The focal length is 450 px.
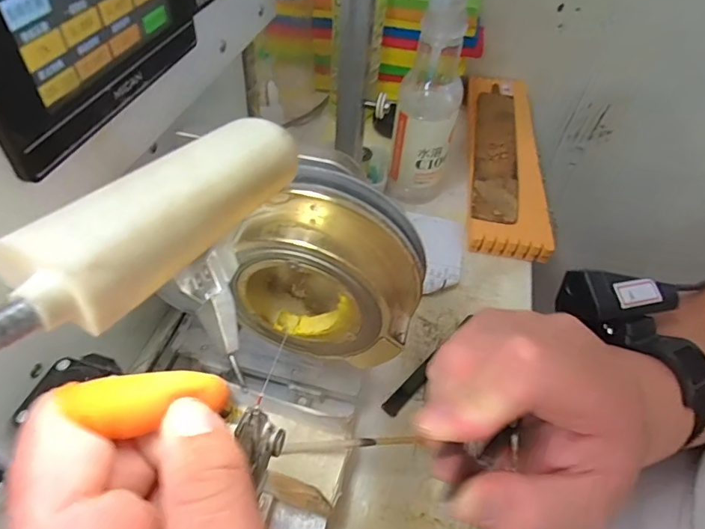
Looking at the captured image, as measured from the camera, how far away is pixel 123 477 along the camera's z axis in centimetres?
13.3

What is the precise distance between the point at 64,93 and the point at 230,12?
0.515 feet

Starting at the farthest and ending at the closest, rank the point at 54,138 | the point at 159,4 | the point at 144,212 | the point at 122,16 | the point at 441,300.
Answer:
1. the point at 441,300
2. the point at 159,4
3. the point at 122,16
4. the point at 54,138
5. the point at 144,212

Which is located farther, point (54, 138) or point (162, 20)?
point (162, 20)

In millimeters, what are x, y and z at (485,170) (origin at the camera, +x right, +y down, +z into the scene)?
(142, -102, 497)

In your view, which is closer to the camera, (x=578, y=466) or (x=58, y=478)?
(x=58, y=478)

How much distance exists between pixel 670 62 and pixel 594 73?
0.080 m

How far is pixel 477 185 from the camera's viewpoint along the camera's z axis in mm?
482

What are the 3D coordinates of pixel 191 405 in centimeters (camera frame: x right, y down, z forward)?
(-5.0, 4.3, 13.6)

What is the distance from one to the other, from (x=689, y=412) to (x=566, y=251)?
2.107 feet

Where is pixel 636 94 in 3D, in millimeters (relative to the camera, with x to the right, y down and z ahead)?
(368, -221, 611)

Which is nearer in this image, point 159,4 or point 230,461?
point 230,461

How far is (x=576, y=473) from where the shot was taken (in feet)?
0.593

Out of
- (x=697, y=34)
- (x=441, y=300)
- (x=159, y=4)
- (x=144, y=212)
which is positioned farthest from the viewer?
(x=697, y=34)

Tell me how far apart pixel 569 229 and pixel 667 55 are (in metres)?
0.318

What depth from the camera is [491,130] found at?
1.772 ft

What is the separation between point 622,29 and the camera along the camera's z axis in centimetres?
55.2

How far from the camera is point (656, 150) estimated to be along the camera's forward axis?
0.673 metres

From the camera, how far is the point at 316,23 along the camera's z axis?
1.818 ft

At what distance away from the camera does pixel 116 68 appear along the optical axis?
0.649 ft

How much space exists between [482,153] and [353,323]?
34.7cm

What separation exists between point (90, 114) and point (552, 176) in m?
0.700

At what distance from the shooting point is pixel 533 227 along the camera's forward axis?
0.459 m
